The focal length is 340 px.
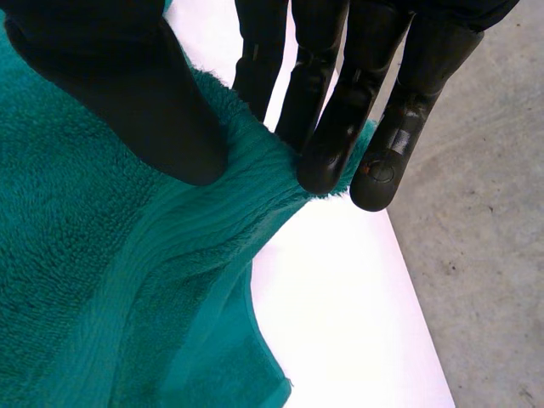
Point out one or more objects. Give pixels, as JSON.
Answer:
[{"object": "towel", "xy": [85, 254]}]

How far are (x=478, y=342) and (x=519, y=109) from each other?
38.8 centimetres

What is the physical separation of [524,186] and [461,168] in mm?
96

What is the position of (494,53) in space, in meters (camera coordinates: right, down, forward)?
(0.390, -0.257, 0.574)

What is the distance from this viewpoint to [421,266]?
0.62m

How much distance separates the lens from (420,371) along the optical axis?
52.6cm

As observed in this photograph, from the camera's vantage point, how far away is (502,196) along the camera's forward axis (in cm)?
54.4

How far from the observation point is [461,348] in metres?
0.56

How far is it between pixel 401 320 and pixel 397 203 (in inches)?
8.90

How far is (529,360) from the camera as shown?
1.645 feet

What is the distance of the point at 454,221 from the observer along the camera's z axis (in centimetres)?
58.9

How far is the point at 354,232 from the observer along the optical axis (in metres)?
0.56

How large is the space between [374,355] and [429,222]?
27.4cm

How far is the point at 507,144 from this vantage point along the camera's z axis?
54.7 centimetres

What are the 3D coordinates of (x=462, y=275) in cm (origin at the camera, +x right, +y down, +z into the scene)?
(33.3, 12.8, 57.1)
